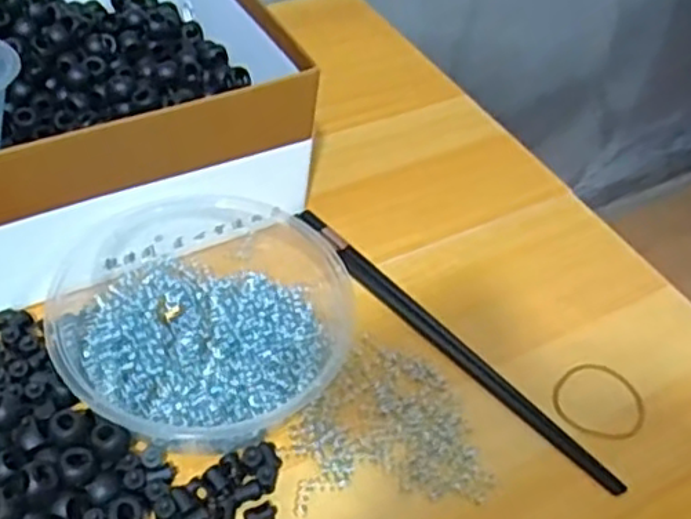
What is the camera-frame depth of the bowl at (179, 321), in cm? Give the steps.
Edge pixels: (43, 321), (353, 321)
Actual size across the view ≈ 16.3 cm
Size in pixels = 353 − 43 = 310 px
Focal length ≈ 790 px
Distance from the camera = focal length × actual size / size in pixels = 790 × 16.3 / 310 = 41.5 cm
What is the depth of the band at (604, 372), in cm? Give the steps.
Edge pixels: (552, 403), (645, 403)
Actual size across the view ≈ 5.0 cm
Size in pixels = 645 − 552 = 93 px
Distance from the camera = focal length × actual size / size in pixels = 790 × 5.0 / 93 = 42.5 cm
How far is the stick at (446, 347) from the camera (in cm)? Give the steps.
Edge pixels: (297, 214), (622, 494)
Actual size across the view ≈ 24.1 cm
Size in pixels = √((622 − 297)² + (494 − 214)²) = 429 px
Distance from the camera = focal length × actual size / size in pixels = 790 × 24.1 / 429 = 44.4 cm
